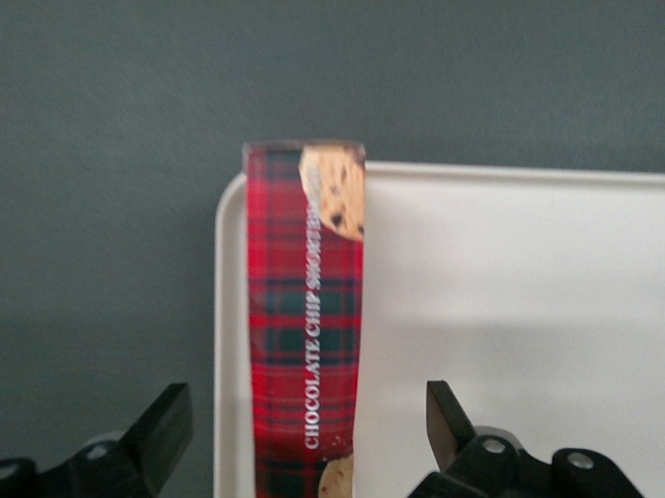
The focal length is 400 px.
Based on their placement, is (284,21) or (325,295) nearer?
(325,295)

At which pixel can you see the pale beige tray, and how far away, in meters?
[500,291], 0.209 meters

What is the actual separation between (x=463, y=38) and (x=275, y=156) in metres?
0.135

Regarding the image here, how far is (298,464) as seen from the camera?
13.9 cm

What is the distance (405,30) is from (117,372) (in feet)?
0.740

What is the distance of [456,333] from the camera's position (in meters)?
0.209

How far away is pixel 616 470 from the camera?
0.301ft

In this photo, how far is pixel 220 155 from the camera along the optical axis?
0.199 metres

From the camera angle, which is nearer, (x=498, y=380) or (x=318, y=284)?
(x=318, y=284)

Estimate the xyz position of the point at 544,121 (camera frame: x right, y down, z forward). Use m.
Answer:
(0.109, -0.069, 0.207)

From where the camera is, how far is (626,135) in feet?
0.694

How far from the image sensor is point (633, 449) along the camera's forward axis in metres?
0.220

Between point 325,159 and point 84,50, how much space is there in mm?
149

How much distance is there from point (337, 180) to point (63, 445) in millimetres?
199

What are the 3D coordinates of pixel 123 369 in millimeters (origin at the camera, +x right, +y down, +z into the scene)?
(-108, 59, 204)

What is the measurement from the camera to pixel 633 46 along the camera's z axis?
0.208 m

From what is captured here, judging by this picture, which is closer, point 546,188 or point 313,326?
point 313,326

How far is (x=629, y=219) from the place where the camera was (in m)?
0.212

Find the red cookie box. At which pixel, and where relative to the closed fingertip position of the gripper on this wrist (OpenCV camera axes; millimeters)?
(306, 322), offset (2, -30, -30)
